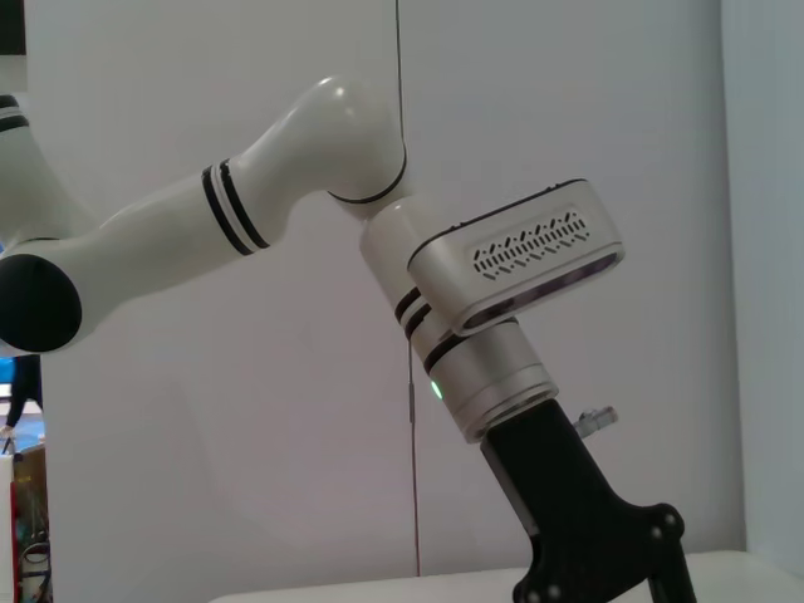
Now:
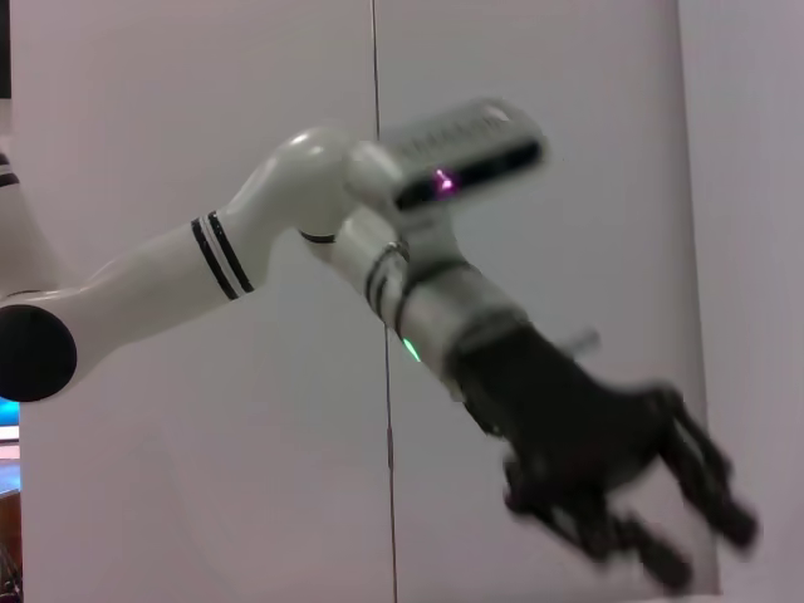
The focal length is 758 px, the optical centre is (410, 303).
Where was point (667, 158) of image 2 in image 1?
[700, 104]
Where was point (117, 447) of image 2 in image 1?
[139, 402]
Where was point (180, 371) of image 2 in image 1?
[199, 326]
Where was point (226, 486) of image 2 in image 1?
[248, 441]
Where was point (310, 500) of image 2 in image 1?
[332, 455]
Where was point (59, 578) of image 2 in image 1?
[85, 531]
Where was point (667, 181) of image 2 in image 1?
[700, 128]
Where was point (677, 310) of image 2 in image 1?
[708, 263]
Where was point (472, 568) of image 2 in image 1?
[495, 523]
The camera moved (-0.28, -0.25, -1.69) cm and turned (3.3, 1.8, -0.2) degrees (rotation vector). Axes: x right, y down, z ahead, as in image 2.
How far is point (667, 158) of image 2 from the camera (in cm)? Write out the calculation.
Match in image 1: (700, 104)
Lens distortion: small
Corrected for the turn = (700, 104) rotated by (-3.3, -1.8, 0.2) degrees = (670, 153)
Disparity in y = 153 − 158 = -5 px, too small to triangulate
Estimated depth ≈ 87.8 cm
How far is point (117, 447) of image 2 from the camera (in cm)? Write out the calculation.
Match in image 1: (139, 402)
Lens distortion: small
Corrected for the turn = (139, 402) rotated by (-3.3, -1.8, 0.2) degrees = (109, 447)
Disparity in x = 109 − 117 = -8 px, too small to triangulate
Estimated depth ≈ 80.5 cm
